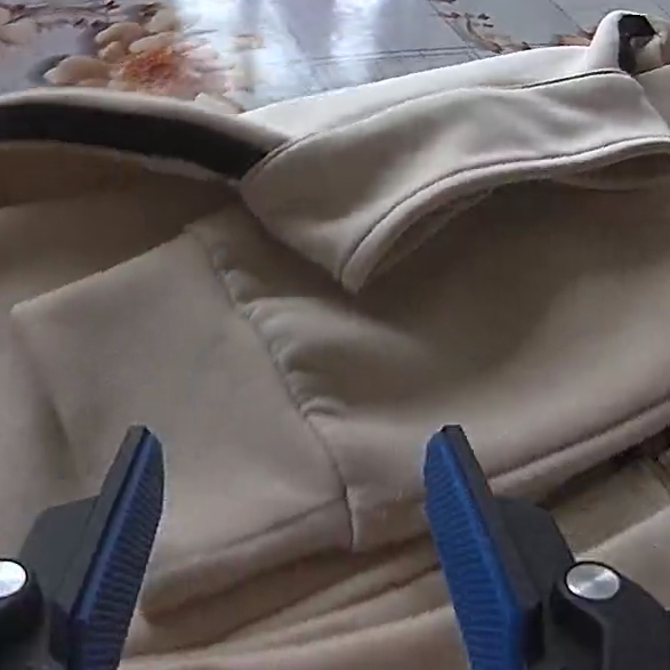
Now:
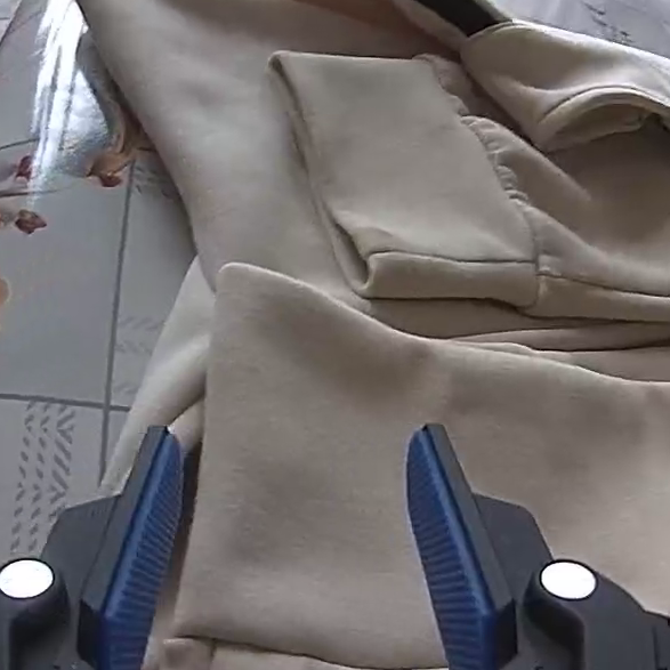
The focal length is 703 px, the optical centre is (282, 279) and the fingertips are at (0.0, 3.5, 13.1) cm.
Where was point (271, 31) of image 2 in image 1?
[15, 263]
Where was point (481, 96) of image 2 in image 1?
[273, 248]
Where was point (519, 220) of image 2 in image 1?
[316, 451]
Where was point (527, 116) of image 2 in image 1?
[330, 261]
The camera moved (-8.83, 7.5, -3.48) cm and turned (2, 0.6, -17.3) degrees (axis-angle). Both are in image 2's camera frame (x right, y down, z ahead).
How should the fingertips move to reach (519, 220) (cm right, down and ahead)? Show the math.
Match in image 1: (316, 451)
Lens distortion: small
Corrected for the turn = (316, 451) rotated by (-2, -0.6, 17.3) degrees = (252, 478)
Parallax in x = 252 − 519 = -267 px
Pixels from centre = 252 − 282 = -30 px
Depth = (focal length × move right − pixels from centre × move ahead) ÷ parallax = (703 × (-8.83) − (-30) × (-3.48)) ÷ (-267) = (-6207.49 − 104.4) ÷ (-267) = -6311.89 ÷ (-267) = 23.6 cm
Right of the camera ≈ 8.3 cm
Down from the camera ≈ -2.1 cm
From the fingertips = (right, down, depth) − fingertips = (8.3, -2.1, 23.6) − (0.0, 3.5, 13.1) = (8.3, -5.6, 10.5) cm
Between the fingers? no
